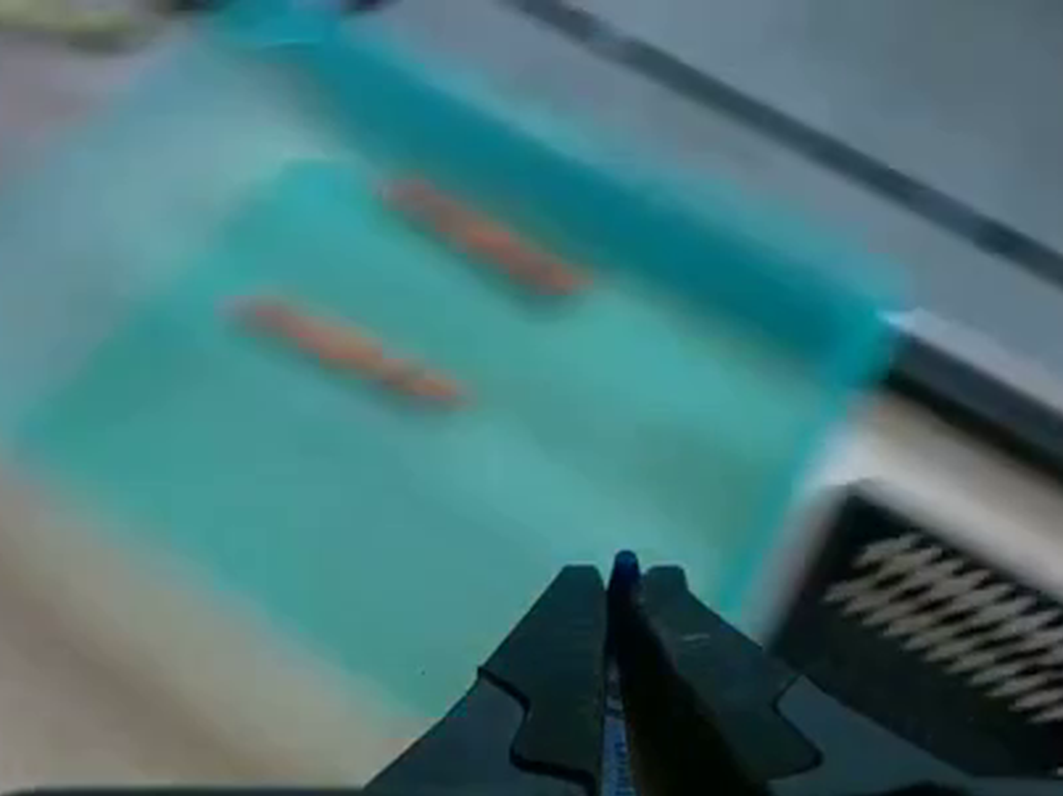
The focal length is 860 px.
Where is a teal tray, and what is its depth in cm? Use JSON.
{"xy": [383, 515], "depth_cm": 28.2}
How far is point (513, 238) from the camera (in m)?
0.330
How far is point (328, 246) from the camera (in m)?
0.331
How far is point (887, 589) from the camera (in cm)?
25.2
